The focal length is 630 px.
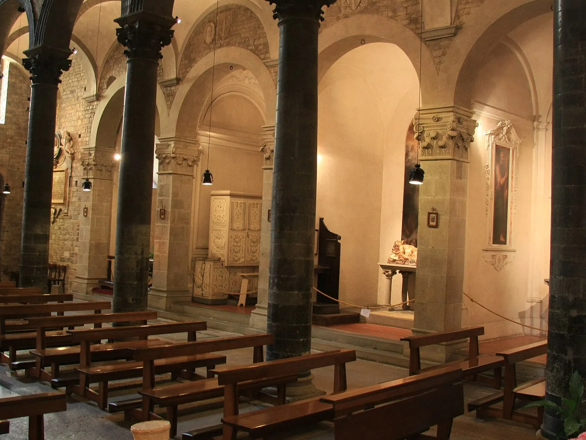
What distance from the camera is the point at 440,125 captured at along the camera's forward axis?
402 inches

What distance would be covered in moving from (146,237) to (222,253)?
19.3 ft

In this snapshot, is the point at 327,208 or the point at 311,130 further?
the point at 327,208

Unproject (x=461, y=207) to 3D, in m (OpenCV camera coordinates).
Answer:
(2.73, -0.20, 10.34)

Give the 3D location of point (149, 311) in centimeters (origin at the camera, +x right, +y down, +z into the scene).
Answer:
(-186, 119, 815)

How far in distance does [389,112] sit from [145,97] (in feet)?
22.9

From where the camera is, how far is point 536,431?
642 centimetres

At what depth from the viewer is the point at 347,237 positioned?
571 inches

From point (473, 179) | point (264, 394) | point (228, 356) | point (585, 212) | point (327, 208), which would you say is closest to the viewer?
point (585, 212)

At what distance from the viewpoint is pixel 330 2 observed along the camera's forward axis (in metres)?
7.23

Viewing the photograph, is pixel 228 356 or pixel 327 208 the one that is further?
pixel 327 208

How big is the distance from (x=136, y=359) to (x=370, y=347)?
5720 mm

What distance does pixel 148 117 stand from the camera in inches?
382

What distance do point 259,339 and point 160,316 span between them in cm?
763

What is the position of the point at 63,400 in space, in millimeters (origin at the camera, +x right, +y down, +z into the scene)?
(-1416, 1111, 3882)

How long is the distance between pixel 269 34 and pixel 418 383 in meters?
9.08

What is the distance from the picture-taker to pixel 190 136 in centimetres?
1503

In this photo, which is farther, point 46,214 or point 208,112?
point 208,112

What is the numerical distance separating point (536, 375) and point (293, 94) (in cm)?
520

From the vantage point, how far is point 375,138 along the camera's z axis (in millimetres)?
15014

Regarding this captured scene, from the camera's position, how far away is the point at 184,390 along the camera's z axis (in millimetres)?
5455

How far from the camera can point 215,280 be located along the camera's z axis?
15458mm

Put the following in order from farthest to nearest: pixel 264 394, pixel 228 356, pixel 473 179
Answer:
pixel 473 179, pixel 228 356, pixel 264 394
